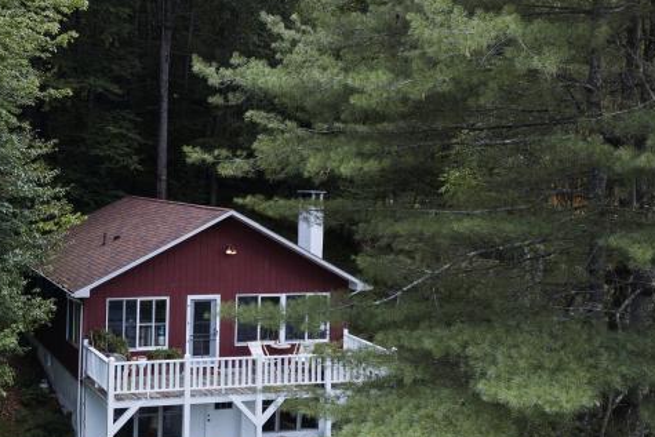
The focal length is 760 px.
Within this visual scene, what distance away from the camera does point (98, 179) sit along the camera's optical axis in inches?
955

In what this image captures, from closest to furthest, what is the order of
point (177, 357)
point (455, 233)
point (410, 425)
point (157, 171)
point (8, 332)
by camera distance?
point (410, 425), point (455, 233), point (8, 332), point (177, 357), point (157, 171)

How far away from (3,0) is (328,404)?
6.40 metres

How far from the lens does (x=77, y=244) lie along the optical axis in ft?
60.3

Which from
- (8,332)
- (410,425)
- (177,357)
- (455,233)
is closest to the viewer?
(410,425)

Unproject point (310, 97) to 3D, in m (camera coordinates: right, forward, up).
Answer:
(-0.16, 6.67, 1.05)

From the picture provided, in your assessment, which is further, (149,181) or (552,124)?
(149,181)

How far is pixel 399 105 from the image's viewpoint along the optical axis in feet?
20.3

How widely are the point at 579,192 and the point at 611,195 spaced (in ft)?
0.97

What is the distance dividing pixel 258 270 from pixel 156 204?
4.05 meters

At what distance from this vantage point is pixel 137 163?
77.7ft

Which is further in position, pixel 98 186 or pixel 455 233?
pixel 98 186

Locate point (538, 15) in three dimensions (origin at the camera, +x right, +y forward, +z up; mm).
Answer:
(1779, 6888, 1738)

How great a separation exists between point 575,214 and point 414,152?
1423mm

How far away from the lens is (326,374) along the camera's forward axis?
15.0m

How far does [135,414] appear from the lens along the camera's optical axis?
14571 millimetres

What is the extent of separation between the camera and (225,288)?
1575 centimetres

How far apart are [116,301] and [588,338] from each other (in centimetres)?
1086

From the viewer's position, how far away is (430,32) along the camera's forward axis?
5444 millimetres

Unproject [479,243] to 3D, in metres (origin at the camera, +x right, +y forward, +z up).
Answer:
(1.35, 7.16, -0.23)

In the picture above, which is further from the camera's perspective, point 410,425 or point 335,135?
point 335,135

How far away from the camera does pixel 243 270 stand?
15871 mm

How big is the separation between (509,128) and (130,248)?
403 inches
